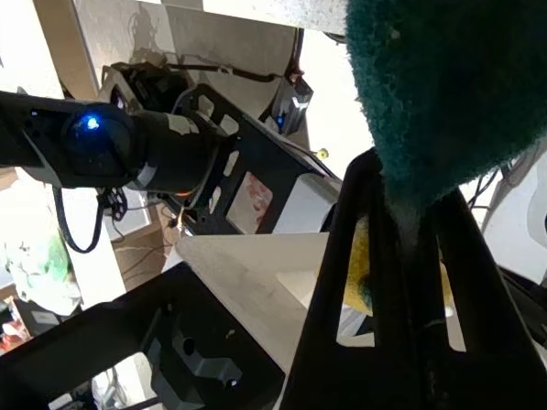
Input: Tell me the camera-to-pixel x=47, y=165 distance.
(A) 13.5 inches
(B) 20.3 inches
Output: B
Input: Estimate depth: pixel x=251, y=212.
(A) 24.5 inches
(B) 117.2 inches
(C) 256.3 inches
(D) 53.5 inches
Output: A
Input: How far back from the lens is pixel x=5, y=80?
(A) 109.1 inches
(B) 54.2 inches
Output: B
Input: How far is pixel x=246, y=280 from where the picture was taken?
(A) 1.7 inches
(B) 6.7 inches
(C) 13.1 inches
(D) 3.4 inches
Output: C
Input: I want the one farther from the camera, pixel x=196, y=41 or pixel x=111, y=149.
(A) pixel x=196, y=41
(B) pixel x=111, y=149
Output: A
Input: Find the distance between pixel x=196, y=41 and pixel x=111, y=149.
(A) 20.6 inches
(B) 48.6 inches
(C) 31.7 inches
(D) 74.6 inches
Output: D
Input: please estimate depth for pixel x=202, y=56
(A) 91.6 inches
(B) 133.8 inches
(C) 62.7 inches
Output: A
